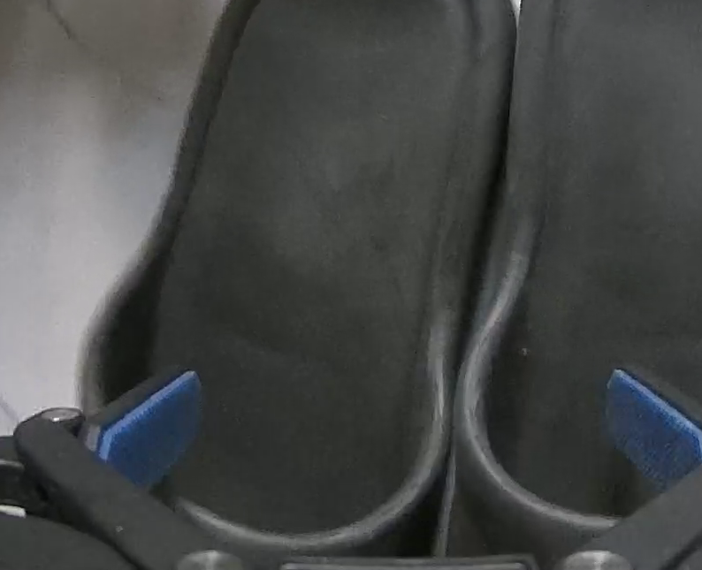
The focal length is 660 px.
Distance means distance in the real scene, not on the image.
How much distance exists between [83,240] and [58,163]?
0.100ft

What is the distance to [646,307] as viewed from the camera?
145 mm

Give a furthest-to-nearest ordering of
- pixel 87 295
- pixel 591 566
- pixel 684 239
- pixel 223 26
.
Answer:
pixel 87 295
pixel 223 26
pixel 684 239
pixel 591 566

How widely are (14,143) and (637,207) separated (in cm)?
21.8

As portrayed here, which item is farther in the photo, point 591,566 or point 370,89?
point 370,89

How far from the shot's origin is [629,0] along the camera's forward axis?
139 mm

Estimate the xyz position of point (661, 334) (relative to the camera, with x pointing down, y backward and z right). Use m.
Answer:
(0.013, -0.143, 0.073)

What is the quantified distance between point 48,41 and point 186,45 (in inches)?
2.59

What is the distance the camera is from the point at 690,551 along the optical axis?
6.2 centimetres

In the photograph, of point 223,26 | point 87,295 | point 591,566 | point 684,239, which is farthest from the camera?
point 87,295

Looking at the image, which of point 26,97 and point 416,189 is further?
point 26,97

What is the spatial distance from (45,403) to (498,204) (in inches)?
7.28

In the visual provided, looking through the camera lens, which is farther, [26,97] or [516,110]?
[26,97]

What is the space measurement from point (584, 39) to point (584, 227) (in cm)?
4.6

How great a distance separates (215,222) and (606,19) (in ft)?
0.360

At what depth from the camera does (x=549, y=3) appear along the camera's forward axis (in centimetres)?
14.4

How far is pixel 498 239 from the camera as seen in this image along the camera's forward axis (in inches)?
5.99

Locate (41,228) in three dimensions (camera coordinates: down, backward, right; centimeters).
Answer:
(-1.9, -22.6, -11.5)

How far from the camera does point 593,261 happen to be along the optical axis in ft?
0.487

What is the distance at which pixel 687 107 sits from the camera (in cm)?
13.8

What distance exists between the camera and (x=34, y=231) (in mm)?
227

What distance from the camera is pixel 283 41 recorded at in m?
0.173

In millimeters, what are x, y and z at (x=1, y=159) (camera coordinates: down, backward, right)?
(-46, -231, -139)
